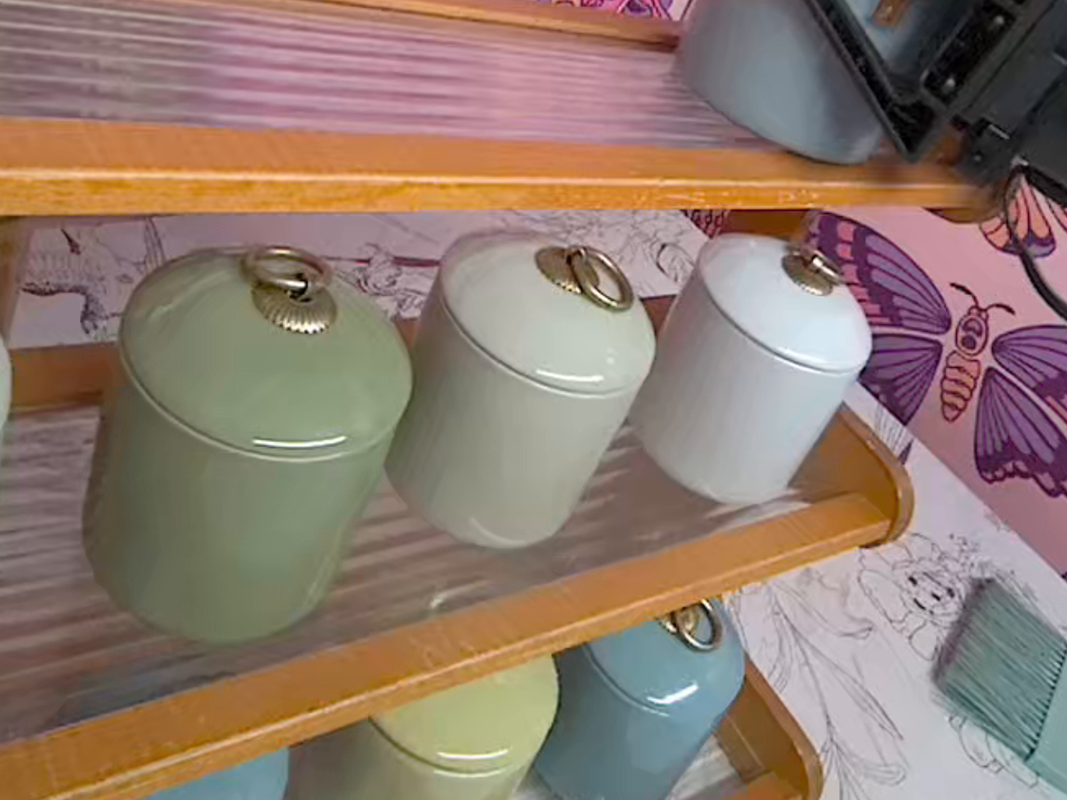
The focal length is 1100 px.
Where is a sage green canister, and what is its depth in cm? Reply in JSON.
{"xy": [257, 378], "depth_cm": 26.6}
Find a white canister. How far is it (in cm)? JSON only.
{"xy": [771, 337], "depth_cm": 39.4}
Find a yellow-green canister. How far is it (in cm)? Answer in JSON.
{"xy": [411, 781], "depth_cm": 37.1}
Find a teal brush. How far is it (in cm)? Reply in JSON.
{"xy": [1021, 679], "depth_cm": 65.4}
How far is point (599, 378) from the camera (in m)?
0.332
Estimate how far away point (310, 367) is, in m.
0.274
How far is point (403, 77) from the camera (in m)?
0.292
